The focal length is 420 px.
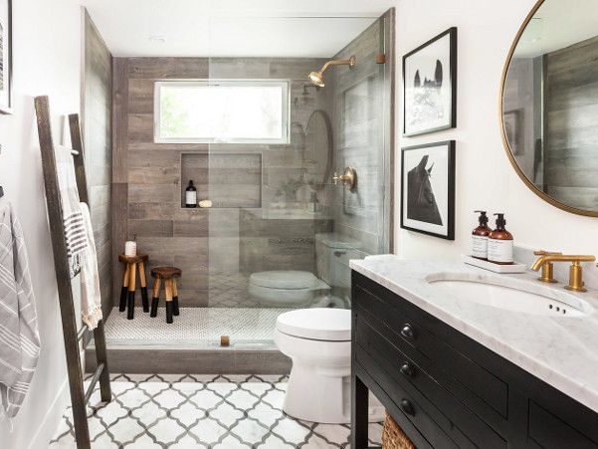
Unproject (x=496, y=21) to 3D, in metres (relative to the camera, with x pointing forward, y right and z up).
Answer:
(1.68, 0.79, 0.81)

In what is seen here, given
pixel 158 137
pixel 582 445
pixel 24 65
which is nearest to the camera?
pixel 582 445

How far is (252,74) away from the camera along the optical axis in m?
2.62

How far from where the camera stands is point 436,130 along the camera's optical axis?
2110 mm

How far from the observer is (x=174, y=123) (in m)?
3.71

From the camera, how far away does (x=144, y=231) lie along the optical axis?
3720 millimetres

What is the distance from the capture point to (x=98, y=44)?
3049 mm

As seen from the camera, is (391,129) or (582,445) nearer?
(582,445)

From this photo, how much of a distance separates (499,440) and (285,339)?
1357 millimetres

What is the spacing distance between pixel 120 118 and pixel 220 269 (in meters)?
1.78

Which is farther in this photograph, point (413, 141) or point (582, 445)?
point (413, 141)

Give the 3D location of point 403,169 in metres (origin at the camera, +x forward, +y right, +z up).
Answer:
(2.49, 0.62, 0.32)

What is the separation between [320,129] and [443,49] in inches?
33.9

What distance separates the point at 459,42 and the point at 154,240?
286 centimetres

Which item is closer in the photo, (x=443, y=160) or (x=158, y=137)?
(x=443, y=160)

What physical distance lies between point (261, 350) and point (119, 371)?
0.89 metres

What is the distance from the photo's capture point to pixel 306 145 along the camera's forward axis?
104 inches

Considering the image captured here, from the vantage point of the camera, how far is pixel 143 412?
2.19 m

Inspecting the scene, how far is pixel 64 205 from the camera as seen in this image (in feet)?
6.19

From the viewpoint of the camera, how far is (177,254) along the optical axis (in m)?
3.74

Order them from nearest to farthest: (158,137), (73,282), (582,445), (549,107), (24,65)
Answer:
(582,445) < (549,107) < (24,65) < (73,282) < (158,137)

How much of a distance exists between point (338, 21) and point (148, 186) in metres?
2.10

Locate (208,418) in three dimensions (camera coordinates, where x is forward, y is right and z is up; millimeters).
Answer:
(2144, -458, -982)
